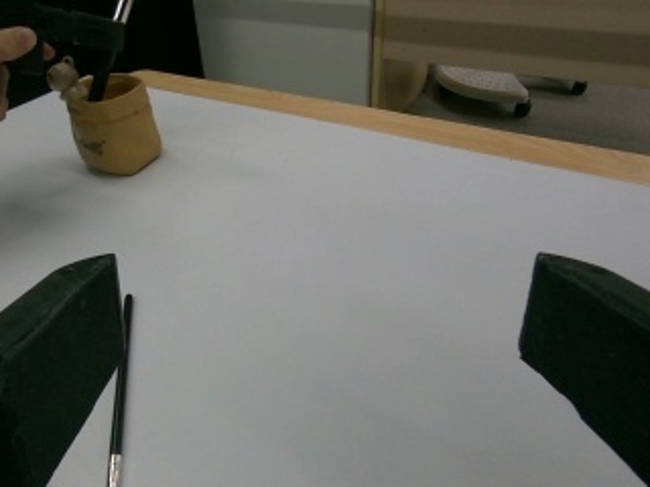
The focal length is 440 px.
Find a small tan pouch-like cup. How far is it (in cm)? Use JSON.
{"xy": [116, 134], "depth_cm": 40.4}
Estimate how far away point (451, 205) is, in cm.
35.5
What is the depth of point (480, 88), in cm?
173.6
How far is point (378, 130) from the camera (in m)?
0.500
